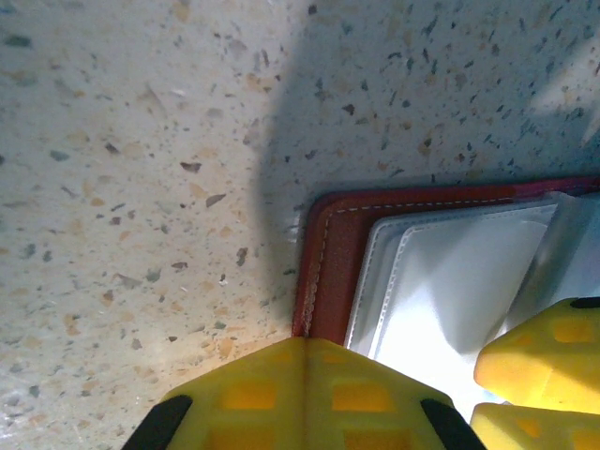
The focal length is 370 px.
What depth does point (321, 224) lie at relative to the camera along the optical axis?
3.01 inches

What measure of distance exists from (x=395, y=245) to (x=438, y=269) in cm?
2.0

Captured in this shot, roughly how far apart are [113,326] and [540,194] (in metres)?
0.117

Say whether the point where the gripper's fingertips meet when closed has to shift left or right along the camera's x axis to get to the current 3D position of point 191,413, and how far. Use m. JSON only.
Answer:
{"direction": "left", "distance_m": 0.019}

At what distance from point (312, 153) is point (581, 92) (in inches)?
3.18

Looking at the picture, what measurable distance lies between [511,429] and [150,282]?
0.310 ft

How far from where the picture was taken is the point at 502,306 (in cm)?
12.8

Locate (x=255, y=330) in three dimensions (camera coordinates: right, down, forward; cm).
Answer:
(-1.0, 2.5, 8.6)

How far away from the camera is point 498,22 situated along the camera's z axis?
7.4 centimetres

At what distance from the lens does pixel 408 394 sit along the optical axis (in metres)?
0.063

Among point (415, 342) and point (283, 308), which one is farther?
point (415, 342)

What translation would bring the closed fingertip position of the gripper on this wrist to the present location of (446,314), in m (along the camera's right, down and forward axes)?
(0.044, -0.007, 0.018)

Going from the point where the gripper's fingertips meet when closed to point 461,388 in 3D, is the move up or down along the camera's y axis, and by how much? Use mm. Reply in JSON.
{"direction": "down", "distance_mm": 30}

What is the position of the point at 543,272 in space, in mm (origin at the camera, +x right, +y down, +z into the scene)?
(87, 17, 130)

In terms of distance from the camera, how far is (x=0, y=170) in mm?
50

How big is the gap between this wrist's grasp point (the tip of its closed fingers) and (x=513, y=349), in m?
0.069

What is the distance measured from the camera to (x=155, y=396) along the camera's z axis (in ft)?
0.270

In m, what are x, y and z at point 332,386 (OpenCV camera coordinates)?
(0.006, 0.030, 0.067)

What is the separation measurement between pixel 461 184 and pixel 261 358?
0.065 m

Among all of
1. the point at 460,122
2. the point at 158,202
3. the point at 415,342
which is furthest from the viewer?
the point at 415,342

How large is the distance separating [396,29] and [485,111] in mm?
33

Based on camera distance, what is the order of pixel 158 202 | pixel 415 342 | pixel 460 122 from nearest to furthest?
1. pixel 158 202
2. pixel 460 122
3. pixel 415 342

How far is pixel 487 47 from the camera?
3.00 inches

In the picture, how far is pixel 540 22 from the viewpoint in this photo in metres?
0.079

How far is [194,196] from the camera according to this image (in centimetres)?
6.4

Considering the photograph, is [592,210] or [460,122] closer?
[460,122]

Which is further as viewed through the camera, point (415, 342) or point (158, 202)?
point (415, 342)
